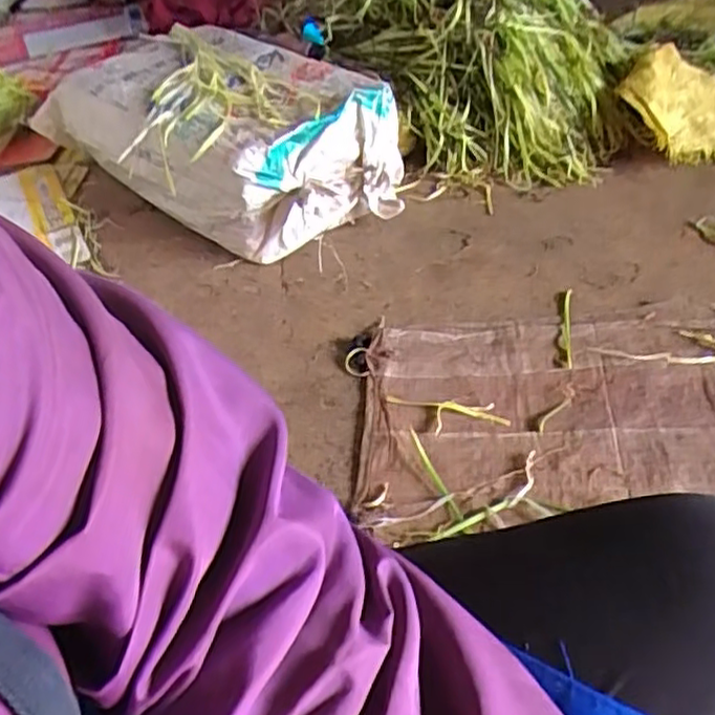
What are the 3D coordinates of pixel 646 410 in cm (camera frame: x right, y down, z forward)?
(36.1, 6.6, 90.1)

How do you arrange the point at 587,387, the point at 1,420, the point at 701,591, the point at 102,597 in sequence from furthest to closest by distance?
the point at 587,387
the point at 701,591
the point at 102,597
the point at 1,420

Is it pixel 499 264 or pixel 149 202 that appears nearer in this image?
pixel 499 264

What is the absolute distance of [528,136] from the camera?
1.320 metres

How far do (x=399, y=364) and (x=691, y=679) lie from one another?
0.759 metres

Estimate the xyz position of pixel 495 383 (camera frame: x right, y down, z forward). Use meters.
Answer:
(0.185, 0.034, 0.967)

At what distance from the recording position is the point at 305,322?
1123 millimetres

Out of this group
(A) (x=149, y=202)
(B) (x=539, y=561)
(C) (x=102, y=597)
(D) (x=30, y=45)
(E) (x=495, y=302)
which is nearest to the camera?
(C) (x=102, y=597)

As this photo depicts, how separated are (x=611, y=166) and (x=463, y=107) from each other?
0.298m

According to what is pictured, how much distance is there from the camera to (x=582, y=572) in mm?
313

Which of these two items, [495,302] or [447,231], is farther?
[447,231]

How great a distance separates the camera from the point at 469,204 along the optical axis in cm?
131.0

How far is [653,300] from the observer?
1.058 m

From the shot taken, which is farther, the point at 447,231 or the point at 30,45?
the point at 30,45

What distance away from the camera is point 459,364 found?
101.0cm

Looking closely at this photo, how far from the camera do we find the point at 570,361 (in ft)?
3.189

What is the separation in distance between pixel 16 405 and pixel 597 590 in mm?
238

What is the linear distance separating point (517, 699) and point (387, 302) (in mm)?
879

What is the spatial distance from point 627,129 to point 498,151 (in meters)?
0.279

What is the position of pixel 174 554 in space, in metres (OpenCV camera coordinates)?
(-0.059, 0.063, 0.231)

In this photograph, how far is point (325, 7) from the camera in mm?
1249

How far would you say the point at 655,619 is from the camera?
0.922 feet

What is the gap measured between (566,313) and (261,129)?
0.568 metres
